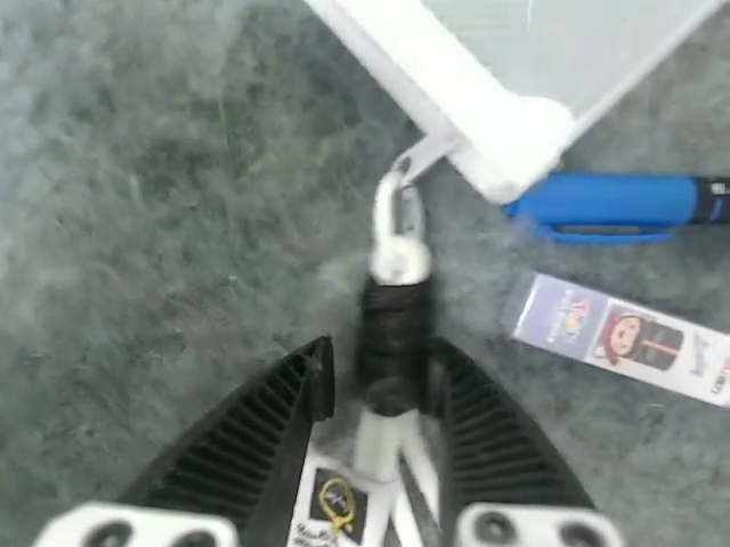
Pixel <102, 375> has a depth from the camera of 13.9cm.
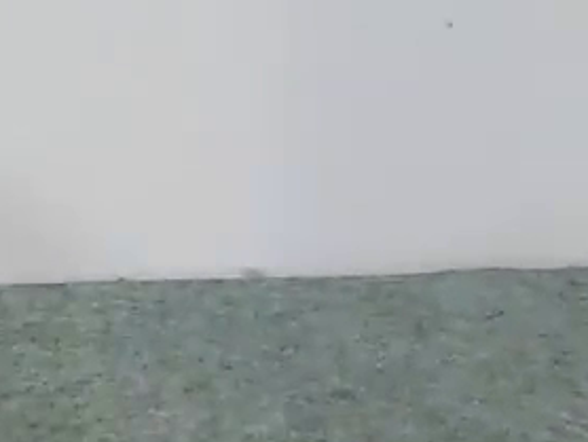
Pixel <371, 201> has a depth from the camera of 49.7cm.
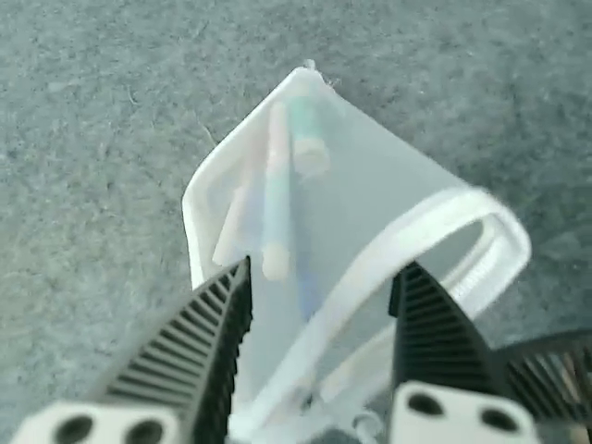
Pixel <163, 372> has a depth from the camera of 8.7cm.
